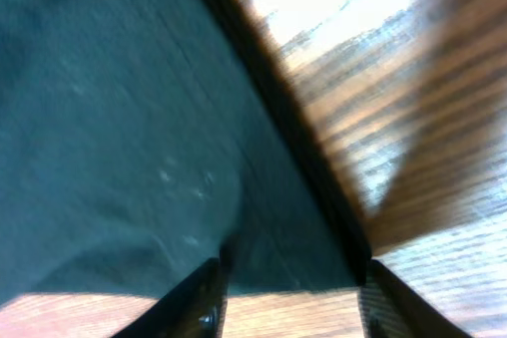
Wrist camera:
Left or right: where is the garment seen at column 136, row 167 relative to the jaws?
left

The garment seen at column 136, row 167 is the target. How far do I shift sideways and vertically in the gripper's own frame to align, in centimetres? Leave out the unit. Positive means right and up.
[-5.0, 2.5]

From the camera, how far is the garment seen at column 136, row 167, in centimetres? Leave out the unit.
10.5

